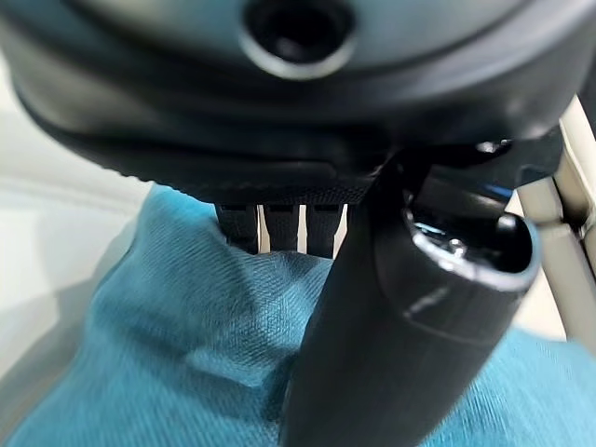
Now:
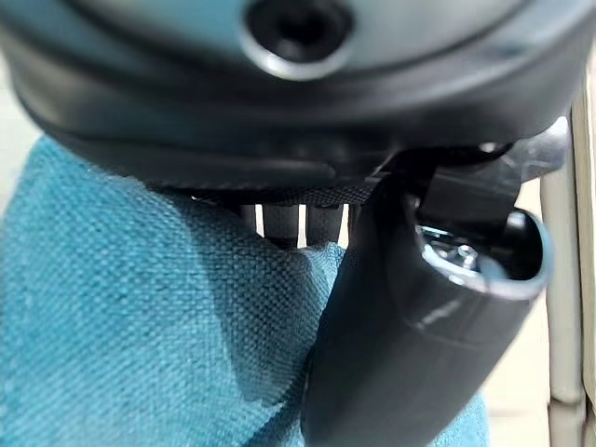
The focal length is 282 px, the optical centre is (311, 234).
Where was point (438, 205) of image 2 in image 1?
on the gripper
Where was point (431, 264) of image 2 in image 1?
moved
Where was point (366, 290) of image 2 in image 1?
on the gripper
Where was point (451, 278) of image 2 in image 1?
moved
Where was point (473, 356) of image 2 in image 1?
on the gripper
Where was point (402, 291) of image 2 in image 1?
on the gripper
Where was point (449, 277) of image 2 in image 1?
moved
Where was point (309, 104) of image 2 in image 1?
on the gripper
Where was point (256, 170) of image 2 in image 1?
on the gripper
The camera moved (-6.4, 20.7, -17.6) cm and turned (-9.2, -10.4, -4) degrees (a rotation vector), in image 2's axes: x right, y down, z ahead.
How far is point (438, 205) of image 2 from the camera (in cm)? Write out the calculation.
Same point in image 1: it moves with the camera, so can't triangulate
Estimated depth ≈ 6.2 cm
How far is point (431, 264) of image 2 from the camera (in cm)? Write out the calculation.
Same point in image 1: it moved, so can't triangulate
Estimated depth ≈ 5.6 cm
